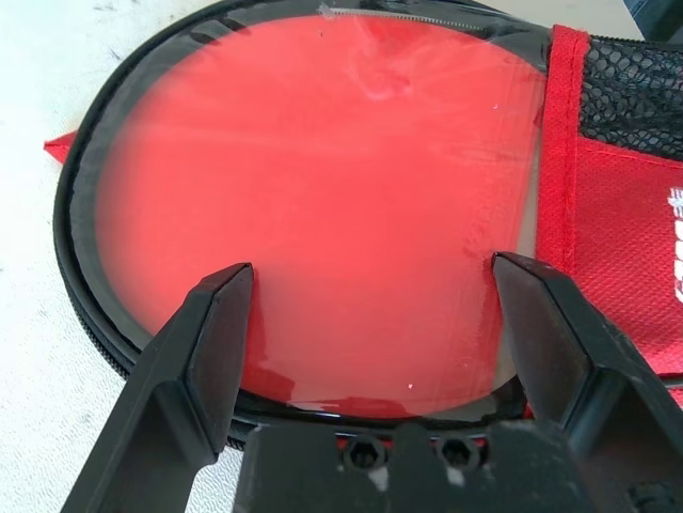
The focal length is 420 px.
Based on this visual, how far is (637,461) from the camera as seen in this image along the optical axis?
0.066m

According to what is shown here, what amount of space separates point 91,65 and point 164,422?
0.166m

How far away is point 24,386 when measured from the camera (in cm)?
12.4

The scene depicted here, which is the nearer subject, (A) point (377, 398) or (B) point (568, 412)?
(B) point (568, 412)

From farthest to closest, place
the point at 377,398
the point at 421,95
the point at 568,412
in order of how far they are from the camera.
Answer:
the point at 421,95 > the point at 377,398 > the point at 568,412

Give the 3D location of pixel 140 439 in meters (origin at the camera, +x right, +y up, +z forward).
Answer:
(-0.033, -0.029, 0.068)

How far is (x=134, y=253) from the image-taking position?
5.34 inches

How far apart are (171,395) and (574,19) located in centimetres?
23.8

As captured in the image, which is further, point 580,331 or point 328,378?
point 328,378

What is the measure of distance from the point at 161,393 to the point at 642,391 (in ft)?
0.265

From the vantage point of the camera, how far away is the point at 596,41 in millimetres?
162

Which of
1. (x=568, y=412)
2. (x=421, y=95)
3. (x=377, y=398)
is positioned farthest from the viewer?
(x=421, y=95)

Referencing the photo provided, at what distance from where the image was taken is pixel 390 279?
0.435ft

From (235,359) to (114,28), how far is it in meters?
0.167

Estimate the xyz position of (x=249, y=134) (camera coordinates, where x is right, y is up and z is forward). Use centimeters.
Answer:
(-3.5, 4.7, 15.8)

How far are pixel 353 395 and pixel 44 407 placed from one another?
90 mm

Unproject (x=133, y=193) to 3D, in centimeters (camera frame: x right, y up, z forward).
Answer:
(-7.2, 2.3, 14.5)

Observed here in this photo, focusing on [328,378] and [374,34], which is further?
[374,34]

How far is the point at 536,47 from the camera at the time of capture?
172 mm

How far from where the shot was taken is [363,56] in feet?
0.566

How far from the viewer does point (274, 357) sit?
123 millimetres

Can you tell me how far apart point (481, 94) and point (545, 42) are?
0.039 metres

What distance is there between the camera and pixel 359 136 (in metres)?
0.158
